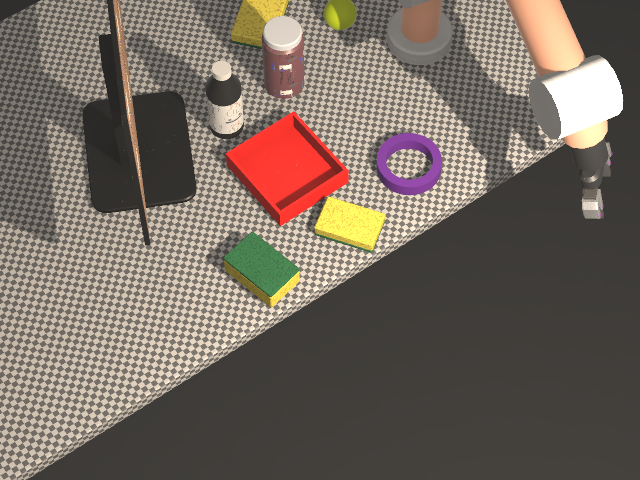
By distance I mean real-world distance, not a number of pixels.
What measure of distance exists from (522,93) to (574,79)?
642 mm

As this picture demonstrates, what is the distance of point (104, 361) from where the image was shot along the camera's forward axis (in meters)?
2.438

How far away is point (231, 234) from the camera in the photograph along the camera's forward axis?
255.3 centimetres

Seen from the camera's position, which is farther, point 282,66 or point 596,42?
point 596,42

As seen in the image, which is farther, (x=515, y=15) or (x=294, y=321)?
(x=294, y=321)

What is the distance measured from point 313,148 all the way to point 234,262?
268 mm

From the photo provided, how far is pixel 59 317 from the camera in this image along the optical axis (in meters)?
2.477

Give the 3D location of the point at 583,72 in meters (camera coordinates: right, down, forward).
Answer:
(0.338, -0.215, 2.058)

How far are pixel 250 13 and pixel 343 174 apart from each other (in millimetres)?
369

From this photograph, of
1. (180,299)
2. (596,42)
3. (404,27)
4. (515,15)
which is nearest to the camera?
(515,15)

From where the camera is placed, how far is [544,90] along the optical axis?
2056 mm

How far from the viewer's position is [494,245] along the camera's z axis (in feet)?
11.705

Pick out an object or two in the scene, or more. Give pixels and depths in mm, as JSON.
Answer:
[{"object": "sponge", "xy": [261, 269], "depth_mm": 2475}, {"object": "monitor", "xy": [153, 137], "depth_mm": 2637}]

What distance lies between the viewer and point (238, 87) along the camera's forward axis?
8.403ft

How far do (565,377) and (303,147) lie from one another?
104.0 cm

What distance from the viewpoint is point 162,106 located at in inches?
105.10

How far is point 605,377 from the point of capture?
133.86 inches

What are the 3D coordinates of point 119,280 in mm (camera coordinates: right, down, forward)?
(-313, 63, 2511)
